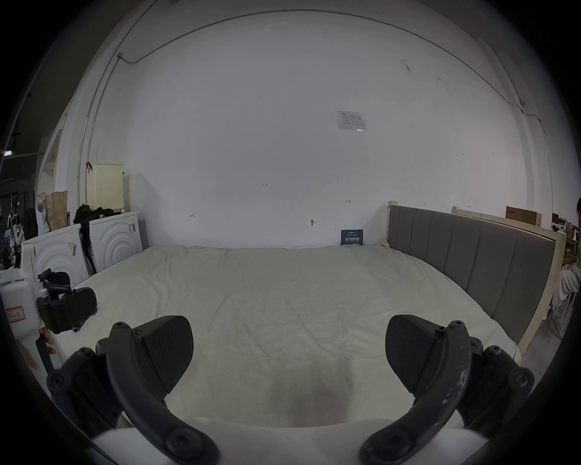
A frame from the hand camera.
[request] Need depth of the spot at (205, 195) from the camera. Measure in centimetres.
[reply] 124.6 cm
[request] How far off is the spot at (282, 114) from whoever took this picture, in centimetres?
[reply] 110.1 cm
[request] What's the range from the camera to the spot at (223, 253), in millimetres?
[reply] 1086 mm
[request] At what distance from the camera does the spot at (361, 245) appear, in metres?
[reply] 1.182 m
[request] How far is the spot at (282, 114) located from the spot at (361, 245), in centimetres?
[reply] 114.4 cm
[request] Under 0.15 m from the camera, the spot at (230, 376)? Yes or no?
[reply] no
